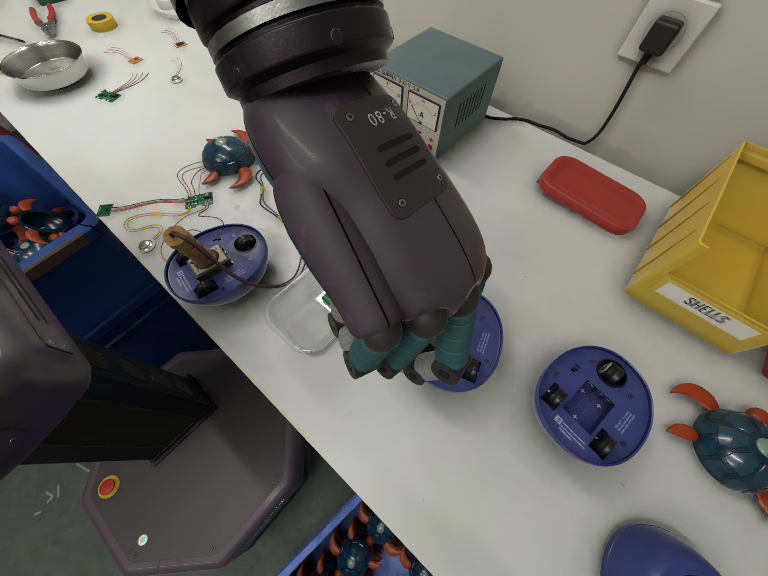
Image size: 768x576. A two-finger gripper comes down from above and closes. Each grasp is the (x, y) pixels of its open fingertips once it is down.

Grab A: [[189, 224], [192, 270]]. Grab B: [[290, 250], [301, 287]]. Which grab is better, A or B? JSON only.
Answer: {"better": "A", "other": "misses"}

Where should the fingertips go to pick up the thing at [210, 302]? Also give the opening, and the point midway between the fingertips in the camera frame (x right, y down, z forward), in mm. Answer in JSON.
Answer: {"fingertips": [[161, 261], [199, 226]], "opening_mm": 56, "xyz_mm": [-228, -50, 344]}

